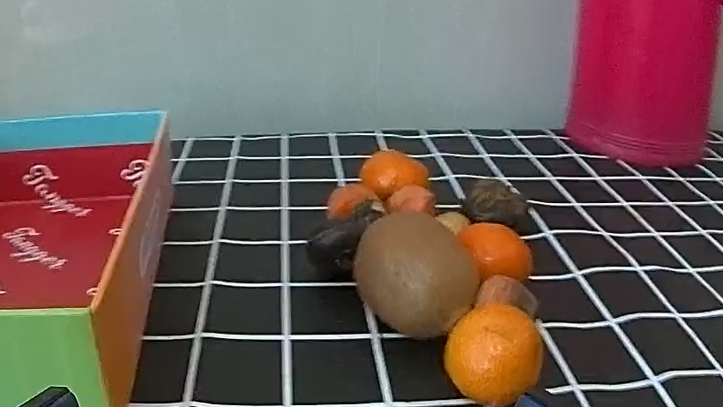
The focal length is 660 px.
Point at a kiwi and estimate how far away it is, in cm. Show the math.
Location: (413, 273)
Edges: (375, 314), (452, 233)
Size in the image = sqrt((452 - 375)**2 + (314 - 233)**2) = 112 px
True size ~ 4.9 cm
Distance from the camera = focal length * true size / size in the image = 660 * 4.9 / 112 = 28.9 cm
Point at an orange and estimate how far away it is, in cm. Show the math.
Location: (492, 344)
Edges: (455, 386), (533, 322)
Size in the image = sqrt((533 - 455)**2 + (386 - 322)**2) = 101 px
True size ~ 3.8 cm
Distance from the camera = focal length * true size / size in the image = 660 * 3.8 / 101 = 24.8 cm
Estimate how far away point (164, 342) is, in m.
0.29
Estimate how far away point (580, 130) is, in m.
0.53
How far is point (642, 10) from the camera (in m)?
0.46
